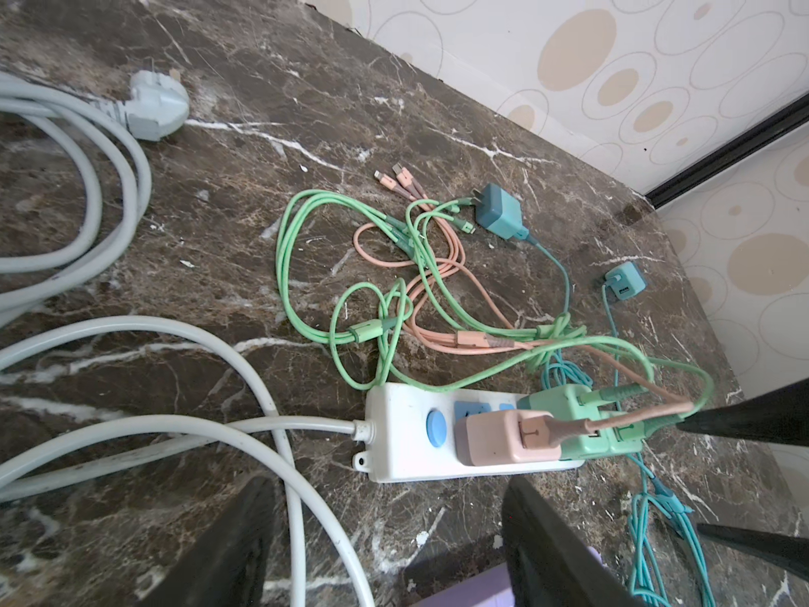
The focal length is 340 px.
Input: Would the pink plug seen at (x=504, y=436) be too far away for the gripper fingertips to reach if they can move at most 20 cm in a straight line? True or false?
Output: False.
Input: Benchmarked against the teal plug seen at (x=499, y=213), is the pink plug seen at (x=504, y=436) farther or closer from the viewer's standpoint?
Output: Closer.
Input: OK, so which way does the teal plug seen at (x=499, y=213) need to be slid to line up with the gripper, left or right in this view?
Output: Left.
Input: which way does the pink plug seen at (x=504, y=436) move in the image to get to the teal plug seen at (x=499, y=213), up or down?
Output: Up.
